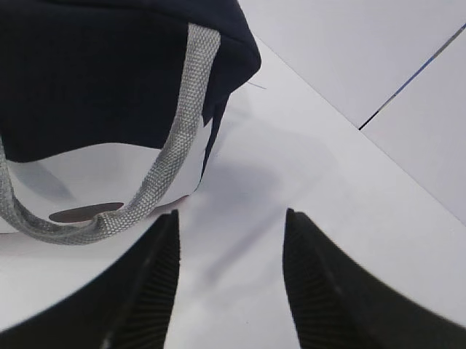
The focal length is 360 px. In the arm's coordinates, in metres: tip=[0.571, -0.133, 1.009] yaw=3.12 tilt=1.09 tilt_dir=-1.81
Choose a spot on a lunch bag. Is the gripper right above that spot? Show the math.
Lunch bag: pixel (94, 73)
Going straight down, the gripper lands at: (119, 341)
Gap right in the image ≈ -0.059 m
Gap up in the image ≈ 0.101 m
Image right, in the arm's axes = (cos(yaw), sin(yaw)) = (cos(3.12), sin(3.12)) = (-1.000, 0.022)
Image up, in the arm's axes = (-sin(yaw), cos(yaw)) = (-0.022, -1.000)
Move = gap right × image right + gap up × image up = -0.059 × (-1.000, 0.022) + 0.101 × (-0.022, -1.000) = (0.057, -0.102) m
Target = tip + move = (0.571, -0.133) + (0.057, -0.102) = (0.628, -0.235) m
Length of the move = √(0.057² + (-0.102)²) = 0.117 m
Lined up (within 0.02 m)? 0.117 ≥ 0.02, so no
